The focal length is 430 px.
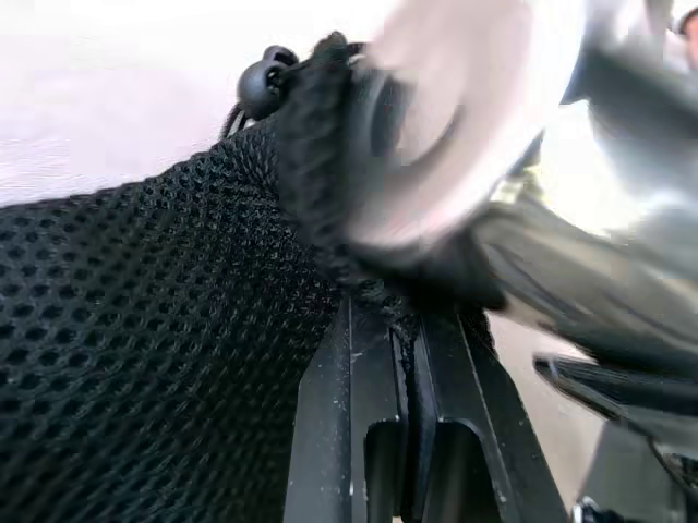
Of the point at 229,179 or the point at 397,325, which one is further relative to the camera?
the point at 229,179

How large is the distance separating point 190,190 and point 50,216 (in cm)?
2.7

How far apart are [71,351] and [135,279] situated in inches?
0.63

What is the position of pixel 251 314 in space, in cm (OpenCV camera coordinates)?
(-2.0, 1.0, 8.8)

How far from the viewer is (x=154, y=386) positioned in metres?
0.07

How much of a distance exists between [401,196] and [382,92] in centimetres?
1.7

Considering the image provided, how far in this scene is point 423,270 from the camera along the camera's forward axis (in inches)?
2.53

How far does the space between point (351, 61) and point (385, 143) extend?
0.02 meters

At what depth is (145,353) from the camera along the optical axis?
0.07m

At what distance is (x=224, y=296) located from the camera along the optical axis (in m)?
0.09

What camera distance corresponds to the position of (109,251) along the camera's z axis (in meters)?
0.08

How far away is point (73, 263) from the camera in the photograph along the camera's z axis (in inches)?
2.99

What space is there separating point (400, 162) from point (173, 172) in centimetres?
5.8

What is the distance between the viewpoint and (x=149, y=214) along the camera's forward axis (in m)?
0.09

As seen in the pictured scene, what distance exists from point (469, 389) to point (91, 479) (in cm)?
6.2

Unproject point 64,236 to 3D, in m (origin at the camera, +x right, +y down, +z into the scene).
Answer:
(-0.052, -0.005, 0.078)

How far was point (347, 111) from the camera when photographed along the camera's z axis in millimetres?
68

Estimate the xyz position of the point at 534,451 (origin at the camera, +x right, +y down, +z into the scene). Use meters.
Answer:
(0.023, 0.023, 0.052)

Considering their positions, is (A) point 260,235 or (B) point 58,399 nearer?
(B) point 58,399

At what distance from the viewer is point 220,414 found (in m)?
0.08

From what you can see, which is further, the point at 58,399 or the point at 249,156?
the point at 249,156
